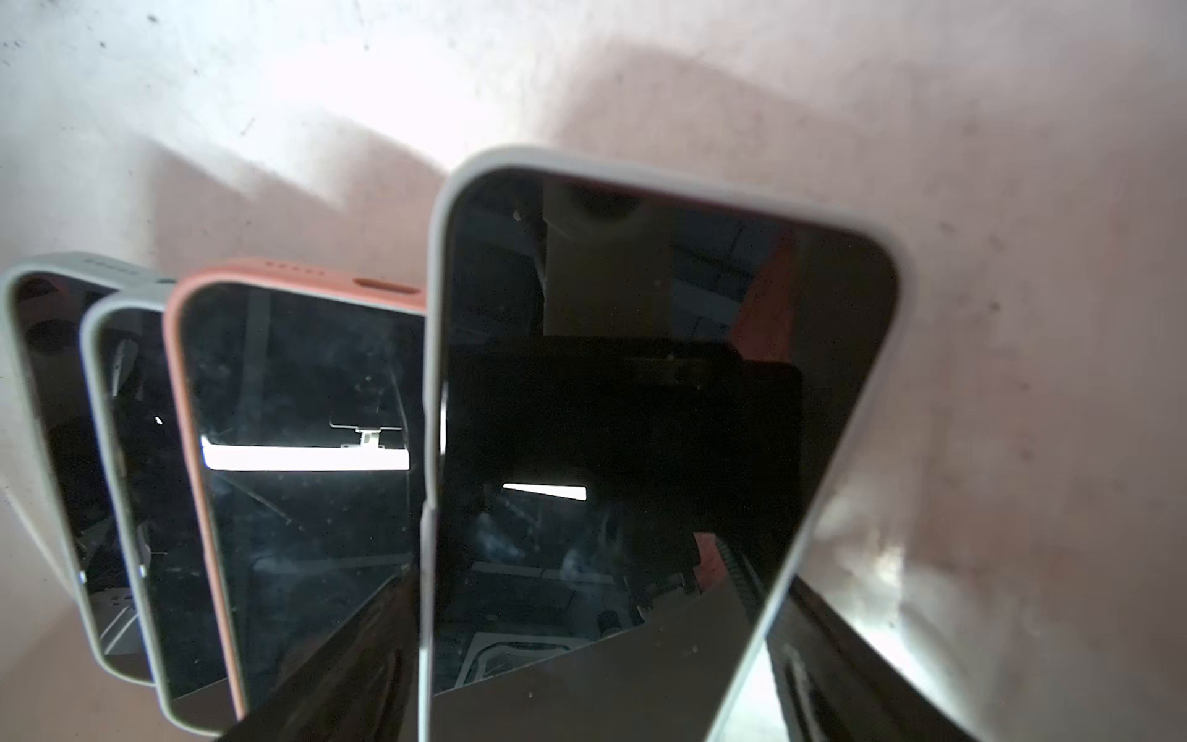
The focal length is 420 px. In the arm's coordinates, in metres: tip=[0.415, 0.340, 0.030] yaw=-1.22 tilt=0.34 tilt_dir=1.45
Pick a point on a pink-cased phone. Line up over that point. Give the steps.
Pink-cased phone: at (253, 271)
Spot straight below the gripper: (604, 559)
Offset right in the picture ~ -0.062 m
Offset up in the picture ~ 0.069 m
Picture right, in the arm's axes = (cos(yaw), sin(yaw)) = (cos(-1.22), sin(-1.22)) = (0.344, -0.939)
Picture up, in the arm's axes = (-sin(yaw), cos(yaw)) = (0.939, 0.344)
Move = offset right * picture right + offset up * picture up = -0.062 * (0.344, -0.939) + 0.069 * (0.939, 0.344) = (0.043, 0.082) m
New position = tip + move = (0.415, 0.340) + (0.043, 0.082) = (0.458, 0.422) m
Distance to move = sqrt(0.043**2 + 0.082**2) = 0.093 m
Lined up already (within 0.02 m)? 0.093 >= 0.02, so no
